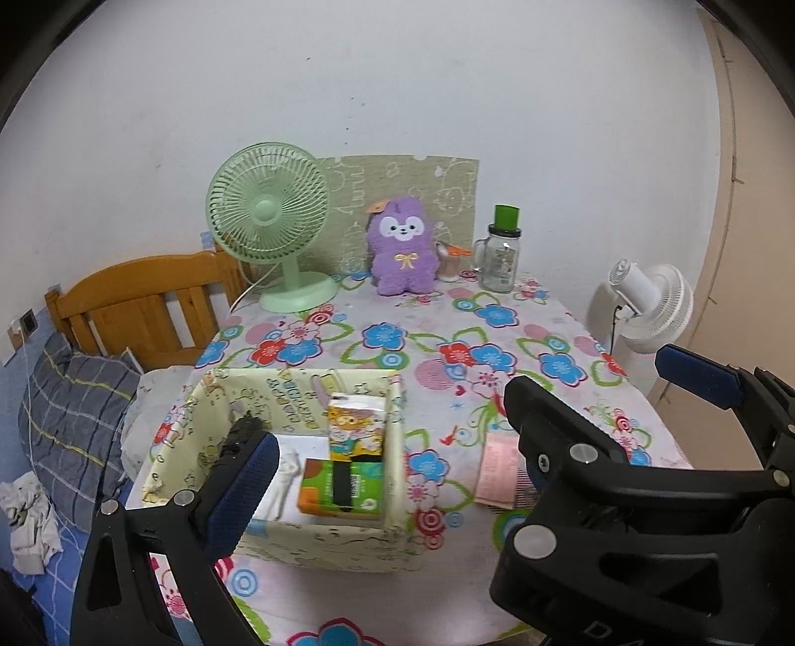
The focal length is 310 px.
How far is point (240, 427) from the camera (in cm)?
26.1
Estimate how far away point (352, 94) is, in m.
0.48
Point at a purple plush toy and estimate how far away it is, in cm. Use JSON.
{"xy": [398, 232], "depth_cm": 59.1}
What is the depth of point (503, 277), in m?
0.61
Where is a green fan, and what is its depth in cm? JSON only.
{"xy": [269, 194], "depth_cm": 40.2}
